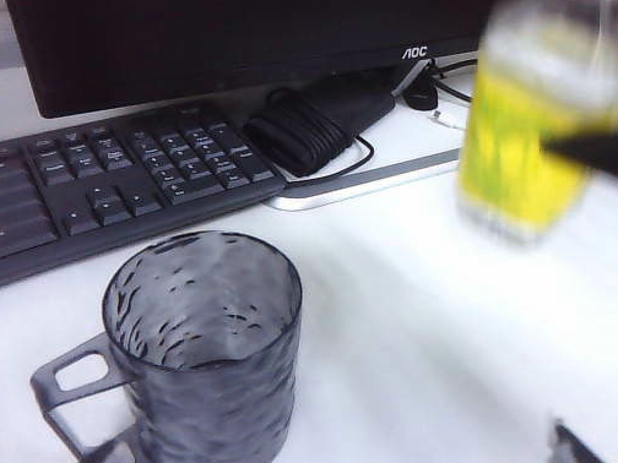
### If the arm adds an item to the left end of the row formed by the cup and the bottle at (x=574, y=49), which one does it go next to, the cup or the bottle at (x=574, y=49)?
the cup

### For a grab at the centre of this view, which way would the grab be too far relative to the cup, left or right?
right

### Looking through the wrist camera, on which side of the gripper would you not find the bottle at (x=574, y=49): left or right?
left

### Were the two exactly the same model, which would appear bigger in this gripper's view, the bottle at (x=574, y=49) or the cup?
the bottle

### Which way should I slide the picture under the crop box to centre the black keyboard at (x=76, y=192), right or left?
right

